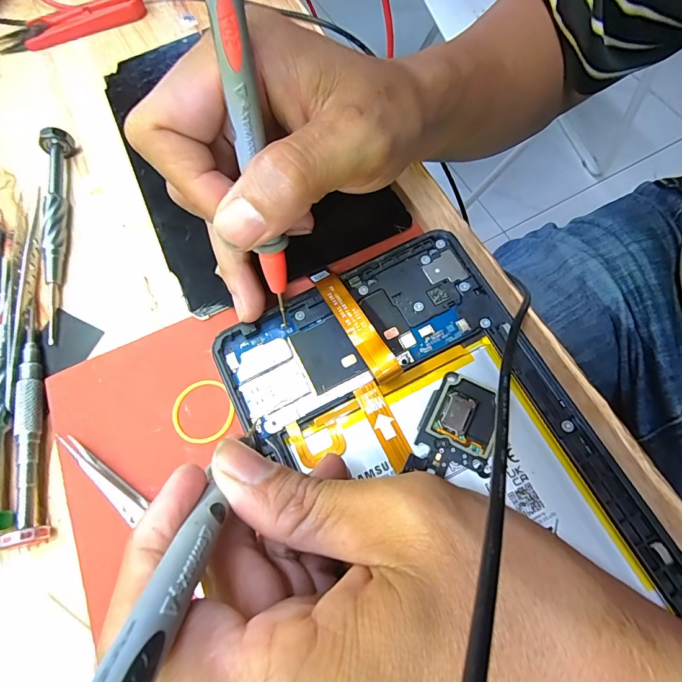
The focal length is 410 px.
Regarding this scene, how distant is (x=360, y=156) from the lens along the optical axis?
0.434 feet

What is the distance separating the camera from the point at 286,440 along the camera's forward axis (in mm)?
170

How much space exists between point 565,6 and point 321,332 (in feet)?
0.89

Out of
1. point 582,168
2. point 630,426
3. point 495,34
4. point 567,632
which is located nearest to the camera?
point 567,632

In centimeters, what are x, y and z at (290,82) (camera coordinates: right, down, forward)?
(-1.6, -8.3, 13.0)

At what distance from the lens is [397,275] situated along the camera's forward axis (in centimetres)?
19.0

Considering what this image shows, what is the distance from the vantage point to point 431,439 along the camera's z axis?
163 millimetres

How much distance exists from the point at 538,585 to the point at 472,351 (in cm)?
10.0

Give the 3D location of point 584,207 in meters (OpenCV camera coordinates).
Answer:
(0.647, -0.355, 1.082)

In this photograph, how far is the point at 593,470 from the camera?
159 millimetres

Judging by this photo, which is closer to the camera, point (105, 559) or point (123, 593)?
point (123, 593)

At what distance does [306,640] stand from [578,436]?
0.433 feet

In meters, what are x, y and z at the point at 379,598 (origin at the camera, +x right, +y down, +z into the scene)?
(0.008, 0.054, 0.086)

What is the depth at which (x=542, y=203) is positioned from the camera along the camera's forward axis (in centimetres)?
107.6

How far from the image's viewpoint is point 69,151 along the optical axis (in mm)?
242

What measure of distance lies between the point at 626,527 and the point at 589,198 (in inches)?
46.62

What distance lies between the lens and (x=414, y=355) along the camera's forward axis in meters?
0.18

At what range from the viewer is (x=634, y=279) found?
32.5cm

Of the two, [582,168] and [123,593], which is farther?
[582,168]

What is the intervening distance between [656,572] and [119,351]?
236 mm

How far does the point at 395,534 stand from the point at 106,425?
0.469 ft

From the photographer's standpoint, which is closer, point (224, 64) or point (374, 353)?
point (224, 64)

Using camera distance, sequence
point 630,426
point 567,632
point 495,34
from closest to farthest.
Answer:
1. point 567,632
2. point 495,34
3. point 630,426
